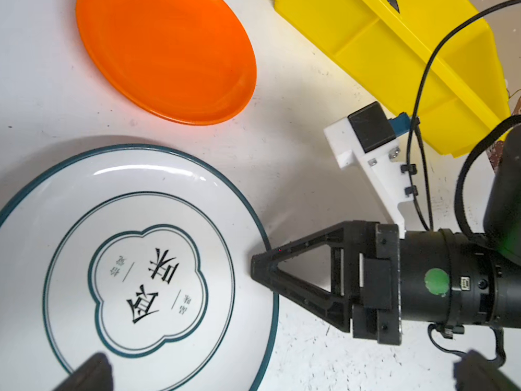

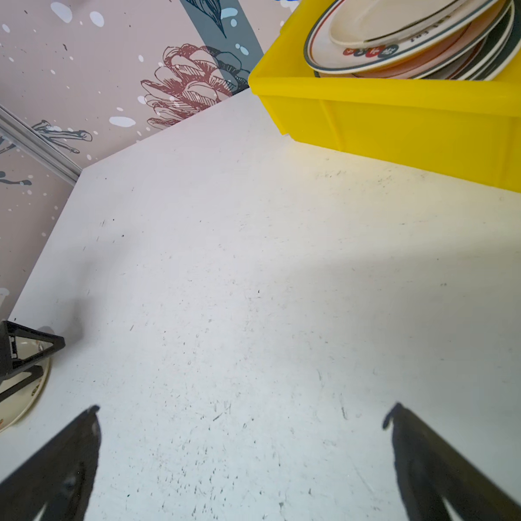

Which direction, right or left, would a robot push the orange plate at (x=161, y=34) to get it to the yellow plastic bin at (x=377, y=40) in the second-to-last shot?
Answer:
Right.
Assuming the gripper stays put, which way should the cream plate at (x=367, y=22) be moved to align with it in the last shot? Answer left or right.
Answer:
Left.
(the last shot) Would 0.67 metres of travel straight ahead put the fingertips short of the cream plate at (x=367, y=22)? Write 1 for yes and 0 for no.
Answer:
0
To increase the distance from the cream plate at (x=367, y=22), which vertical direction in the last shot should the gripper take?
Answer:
Down.
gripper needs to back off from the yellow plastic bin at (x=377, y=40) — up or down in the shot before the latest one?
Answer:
Down.
